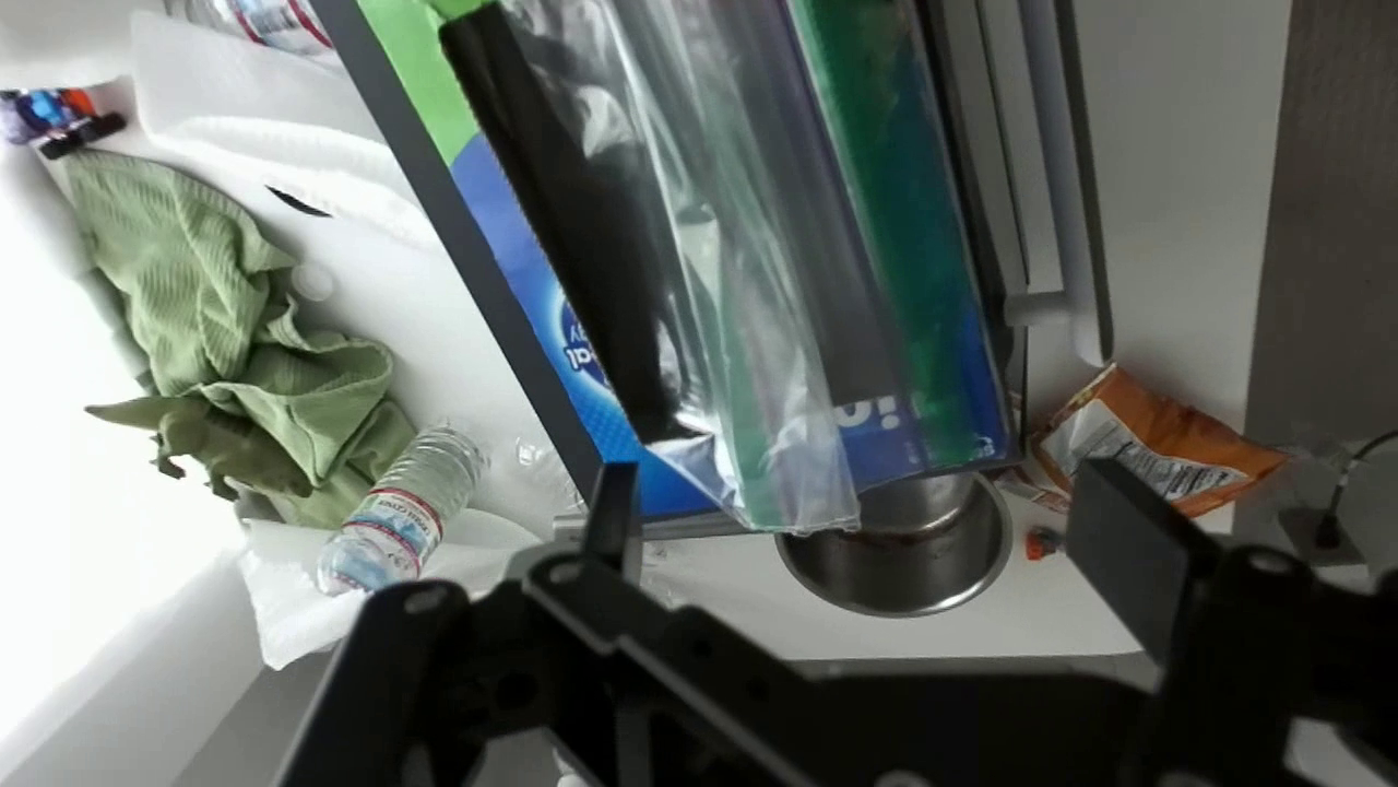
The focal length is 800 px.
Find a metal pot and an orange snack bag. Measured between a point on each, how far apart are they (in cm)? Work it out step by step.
Metal pot: at (908, 559), depth ≈ 57.1 cm
Orange snack bag: at (1170, 444), depth ≈ 49.4 cm
Gap across the image ≈ 16.6 cm
Depth gap = 57.1 − 49.4 = 7.7 cm
Total distance = √(gap across the image² + depth gap²) = √(16.6² + 7.7²) = 18.3 cm
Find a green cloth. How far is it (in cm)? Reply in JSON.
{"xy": [230, 296], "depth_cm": 56.0}
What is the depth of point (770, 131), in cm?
18.9
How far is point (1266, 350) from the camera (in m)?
1.254
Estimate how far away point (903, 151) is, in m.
0.193
